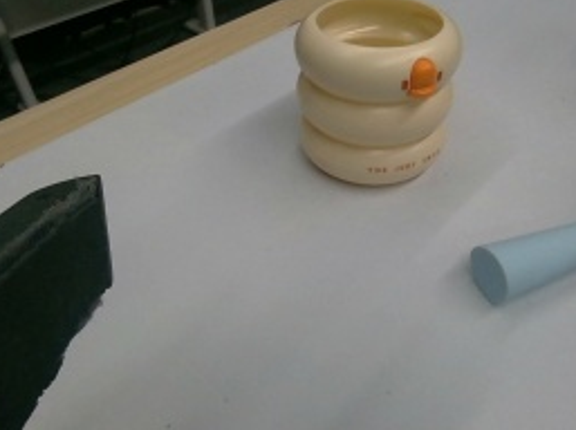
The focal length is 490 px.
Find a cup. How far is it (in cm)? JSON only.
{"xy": [379, 86], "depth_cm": 27.2}
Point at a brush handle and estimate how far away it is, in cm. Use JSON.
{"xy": [530, 260], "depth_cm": 25.0}
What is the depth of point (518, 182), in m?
0.331
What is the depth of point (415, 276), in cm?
27.4
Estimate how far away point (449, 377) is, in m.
0.230
